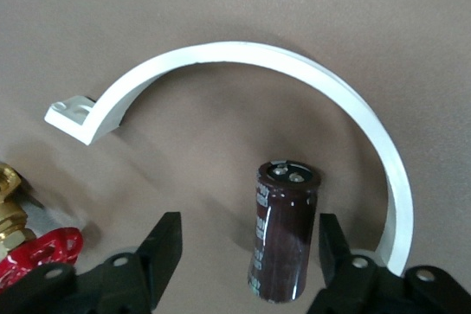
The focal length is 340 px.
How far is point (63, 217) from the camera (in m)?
0.20
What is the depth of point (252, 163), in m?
0.17
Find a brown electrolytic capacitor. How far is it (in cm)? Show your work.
Pixel: (287, 186)
Opposite edges: (255, 228), (311, 235)
Apparent size = sqrt((311 - 255)^2 + (235 - 228)^2) = 56 px
Physical size ≈ 2.5 cm
Distance from the camera = focal length * physical size / apparent size = 340 * 2.5 / 56 = 15.2 cm
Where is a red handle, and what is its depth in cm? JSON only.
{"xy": [61, 245], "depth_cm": 17.6}
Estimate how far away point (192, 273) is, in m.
0.20
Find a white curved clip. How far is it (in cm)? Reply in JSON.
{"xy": [86, 119], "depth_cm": 15.3}
